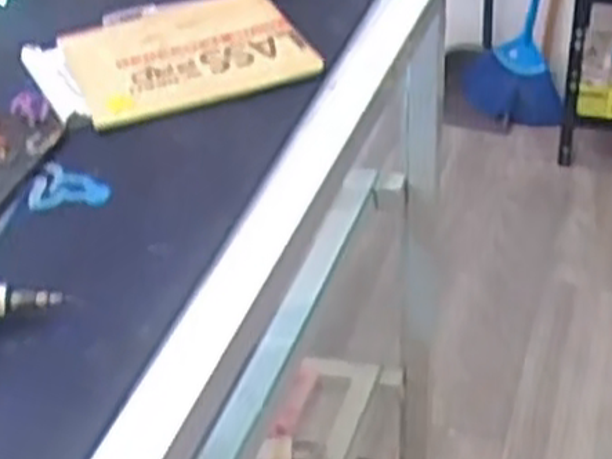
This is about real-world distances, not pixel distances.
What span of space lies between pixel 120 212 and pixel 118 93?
138 mm

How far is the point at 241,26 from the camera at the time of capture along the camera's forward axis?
28.58 inches

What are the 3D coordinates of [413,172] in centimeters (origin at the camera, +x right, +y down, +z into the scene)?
(10.1, -5.4, 91.2)

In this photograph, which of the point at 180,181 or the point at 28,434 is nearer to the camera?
the point at 28,434

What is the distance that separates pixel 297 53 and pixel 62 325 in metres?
0.291

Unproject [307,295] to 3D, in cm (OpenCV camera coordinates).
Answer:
(0.1, 6.7, 99.9)

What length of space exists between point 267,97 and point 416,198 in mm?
309

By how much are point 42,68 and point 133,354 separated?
303mm

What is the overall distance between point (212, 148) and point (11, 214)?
0.405 feet

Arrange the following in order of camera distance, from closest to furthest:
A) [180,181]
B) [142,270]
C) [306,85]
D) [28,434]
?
[28,434]
[142,270]
[180,181]
[306,85]

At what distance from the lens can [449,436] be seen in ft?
5.812

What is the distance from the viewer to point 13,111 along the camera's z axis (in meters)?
0.658

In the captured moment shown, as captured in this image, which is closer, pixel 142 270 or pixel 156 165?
pixel 142 270

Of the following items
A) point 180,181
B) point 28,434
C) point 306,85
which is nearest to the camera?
point 28,434

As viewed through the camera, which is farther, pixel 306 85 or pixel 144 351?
pixel 306 85

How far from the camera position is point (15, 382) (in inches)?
17.66

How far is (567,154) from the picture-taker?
2446 mm

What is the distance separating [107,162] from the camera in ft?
1.934

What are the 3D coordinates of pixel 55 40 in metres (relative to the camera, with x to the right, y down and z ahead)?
(-0.185, -0.139, 0.722)

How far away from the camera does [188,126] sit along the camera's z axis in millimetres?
637

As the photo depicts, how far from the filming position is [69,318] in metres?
0.473

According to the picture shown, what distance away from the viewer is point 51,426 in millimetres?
431

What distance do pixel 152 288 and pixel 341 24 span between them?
1.333 feet
